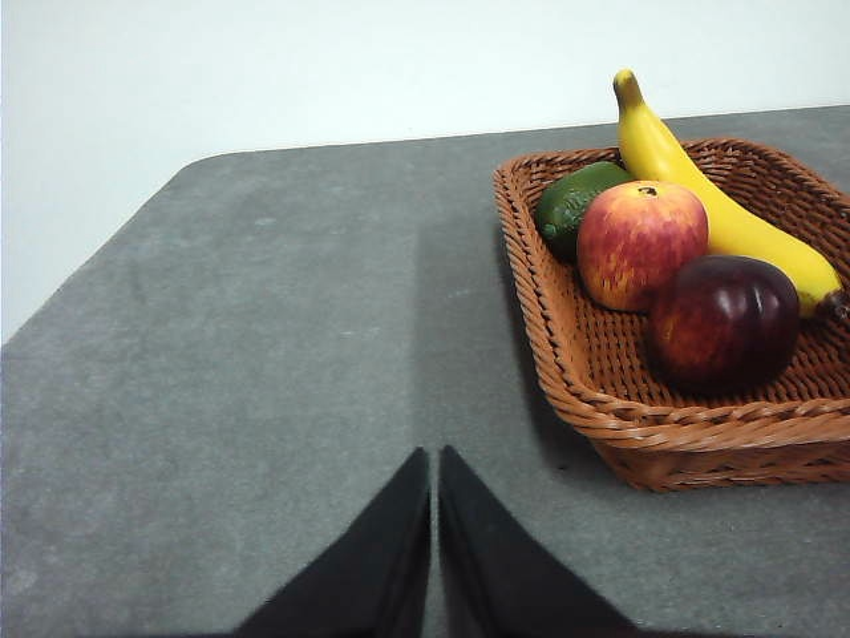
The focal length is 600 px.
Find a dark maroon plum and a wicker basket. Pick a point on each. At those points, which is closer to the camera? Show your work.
Dark maroon plum: pixel (723, 324), depth: about 25.6 cm
Wicker basket: pixel (624, 427), depth: about 20.7 cm
Comparison: 20.7 < 25.6
Closer to the camera: wicker basket
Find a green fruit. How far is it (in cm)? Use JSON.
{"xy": [575, 202], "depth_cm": 37.8}
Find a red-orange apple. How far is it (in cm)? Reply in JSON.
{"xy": [640, 245], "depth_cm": 31.5}
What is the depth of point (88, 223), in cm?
75.2
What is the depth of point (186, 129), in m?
0.694
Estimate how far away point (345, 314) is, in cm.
39.2
